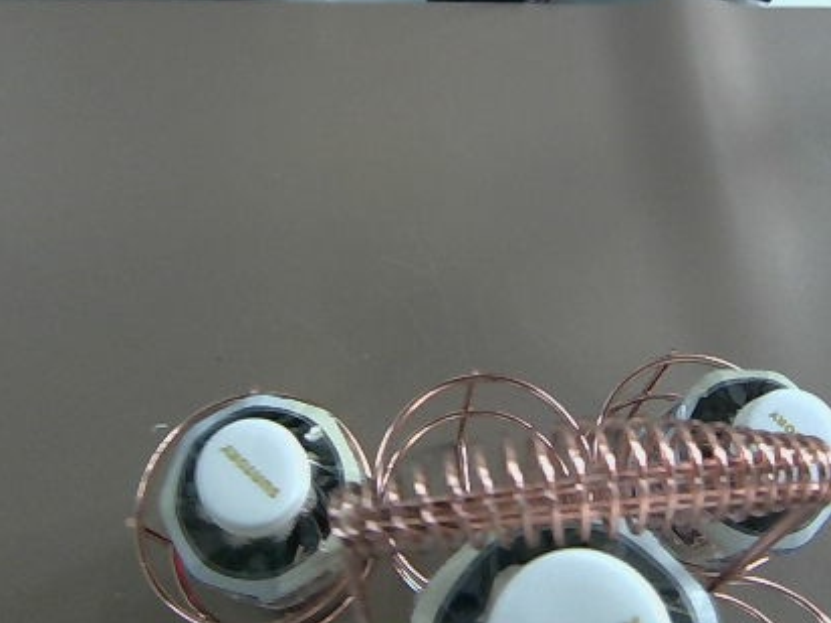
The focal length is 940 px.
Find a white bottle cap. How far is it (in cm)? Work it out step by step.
Position in the image: (579, 601)
Opposite edges: (495, 602), (662, 602)
Span in pixels = 662 - 495 = 167 px
Actual span ≈ 3.6 cm
Distance = focal length · actual span / span in pixels = 940 · 3.6 / 167 = 20.3 cm
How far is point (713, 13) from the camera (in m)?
0.63
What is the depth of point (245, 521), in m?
0.26
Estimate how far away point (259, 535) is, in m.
0.27
